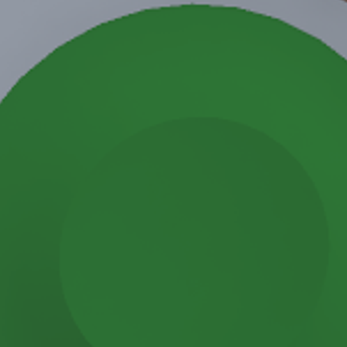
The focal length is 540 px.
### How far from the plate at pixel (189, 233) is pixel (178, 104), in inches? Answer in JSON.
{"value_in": 2.7}

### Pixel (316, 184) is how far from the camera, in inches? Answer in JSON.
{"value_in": 11.8}

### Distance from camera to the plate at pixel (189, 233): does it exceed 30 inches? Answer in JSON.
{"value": false}

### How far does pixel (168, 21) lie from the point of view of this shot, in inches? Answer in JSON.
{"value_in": 10.3}

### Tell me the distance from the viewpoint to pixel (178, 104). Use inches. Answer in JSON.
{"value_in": 11.1}

